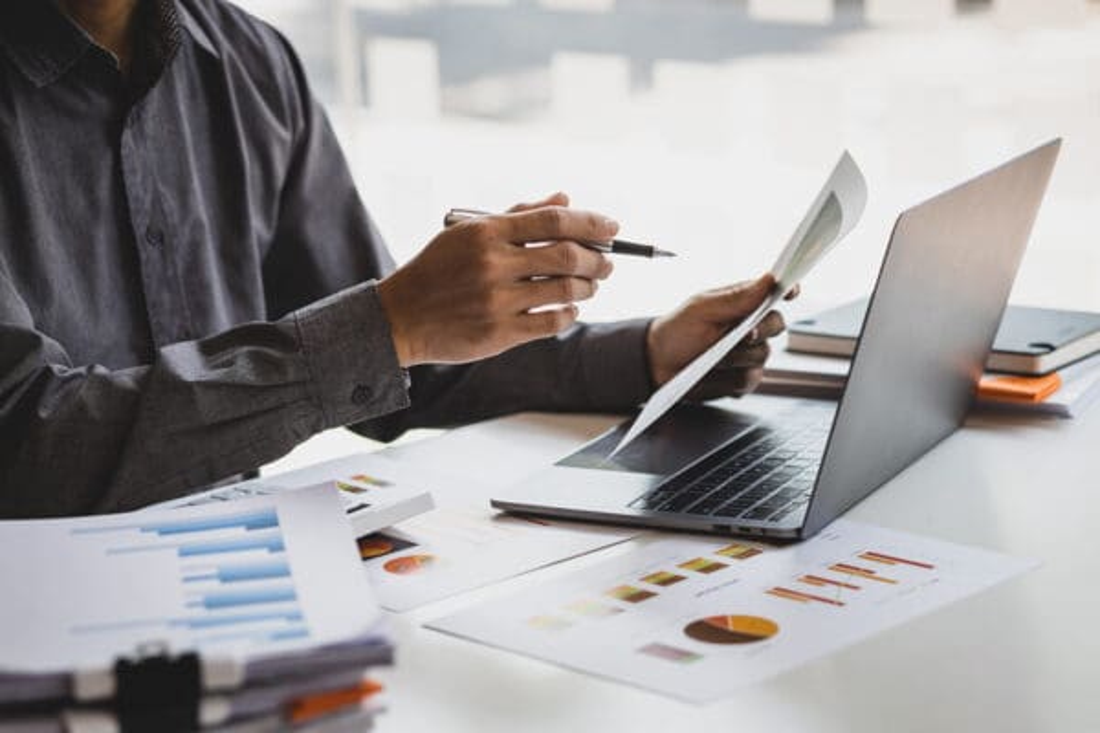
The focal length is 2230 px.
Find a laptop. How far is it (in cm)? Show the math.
Position in the image: (849, 431)
Edge pixels: (503, 508), (1058, 145)
Apparent size = sqrt((1058 - 503)^2 + (508 - 145)^2) = 663 px
Actual size ≈ 43.4 cm
Depth = focal length * actual size / apparent size = 2230 * 43.4 / 663 = 146.0 cm
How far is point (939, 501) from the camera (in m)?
1.447
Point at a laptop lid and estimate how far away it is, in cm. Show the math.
Position in the image: (928, 330)
Edge pixels: (807, 536), (1056, 140)
Apparent size = sqrt((1056 - 807)^2 + (536 - 140)^2) = 468 px
Actual size ≈ 30.3 cm
Depth = focal length * actual size / apparent size = 2230 * 30.3 / 468 = 144.4 cm
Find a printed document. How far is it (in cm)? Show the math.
Position in the image: (732, 603)
Edge pixels: (429, 625), (1029, 565)
Apparent size = sqrt((1029 - 429)^2 + (625 - 565)^2) = 603 px
Actual size ≈ 34.2 cm
Depth = focal length * actual size / apparent size = 2230 * 34.2 / 603 = 126.5 cm
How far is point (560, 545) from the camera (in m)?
1.371
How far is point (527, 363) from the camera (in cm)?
170.0
